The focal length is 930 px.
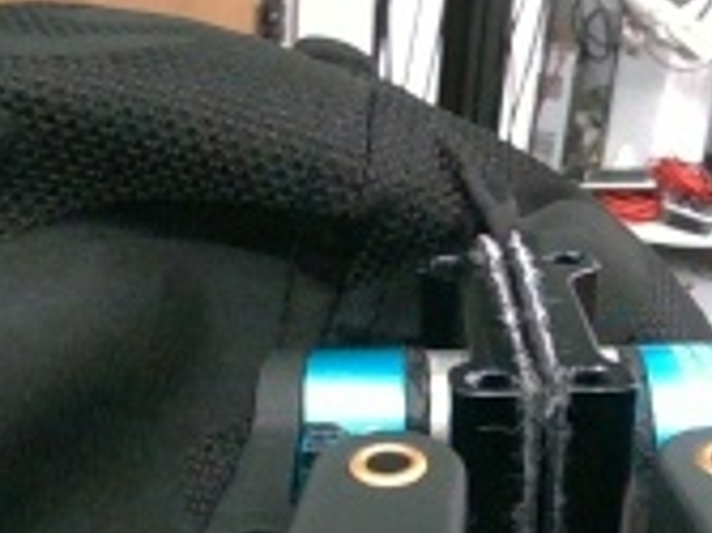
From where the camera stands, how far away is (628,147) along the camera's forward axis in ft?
9.58

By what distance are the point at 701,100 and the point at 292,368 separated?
9.999 feet

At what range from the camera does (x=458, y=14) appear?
1.33 meters

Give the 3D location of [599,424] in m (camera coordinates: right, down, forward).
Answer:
(0.022, 0.014, 0.081)

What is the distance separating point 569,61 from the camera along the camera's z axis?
2.84 meters

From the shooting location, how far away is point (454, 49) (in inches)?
53.21

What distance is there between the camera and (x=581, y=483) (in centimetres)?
8.3

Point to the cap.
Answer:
(31, 309)

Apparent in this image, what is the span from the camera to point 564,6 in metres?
2.77

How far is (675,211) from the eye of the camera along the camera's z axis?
2.74 m

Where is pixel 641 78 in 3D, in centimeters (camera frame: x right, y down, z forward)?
(89.2, -58.5, 284.0)

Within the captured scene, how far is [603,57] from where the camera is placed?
2.85 m
